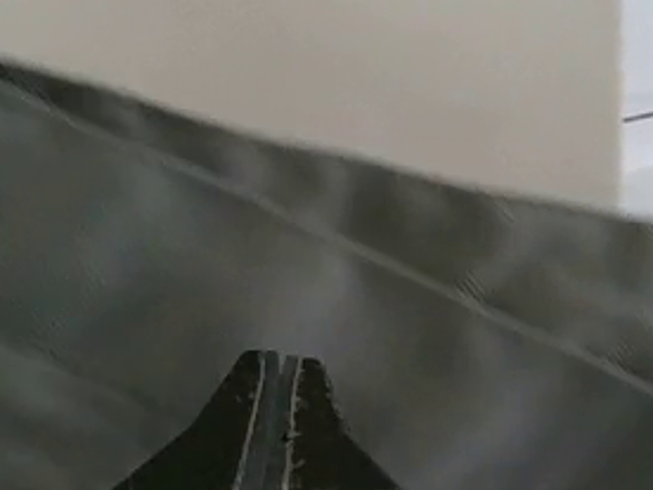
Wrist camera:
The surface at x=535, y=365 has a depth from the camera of 19 centimetres.
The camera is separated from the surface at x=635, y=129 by 146 centimetres.
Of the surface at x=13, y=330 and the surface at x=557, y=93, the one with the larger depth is the surface at x=557, y=93.
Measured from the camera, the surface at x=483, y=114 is 73 centimetres away.
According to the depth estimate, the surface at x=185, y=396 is 18 centimetres from the camera.
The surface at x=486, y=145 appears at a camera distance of 74 centimetres.
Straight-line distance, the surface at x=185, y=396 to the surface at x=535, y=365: 7 centimetres.
